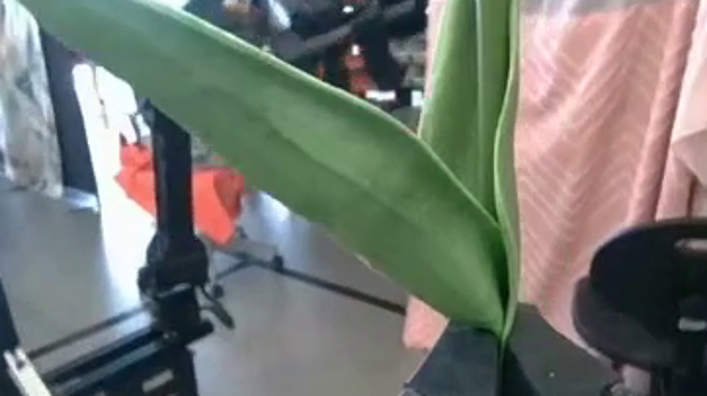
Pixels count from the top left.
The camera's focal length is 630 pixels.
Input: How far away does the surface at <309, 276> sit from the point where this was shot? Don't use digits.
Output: Three hundred twenty centimetres
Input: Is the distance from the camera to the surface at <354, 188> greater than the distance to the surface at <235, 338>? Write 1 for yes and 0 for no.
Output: 0
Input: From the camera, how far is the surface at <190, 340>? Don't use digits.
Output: Ninety-nine centimetres
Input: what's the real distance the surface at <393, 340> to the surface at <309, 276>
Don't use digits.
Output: Seventy-five centimetres
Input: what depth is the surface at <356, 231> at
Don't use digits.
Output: Ten centimetres
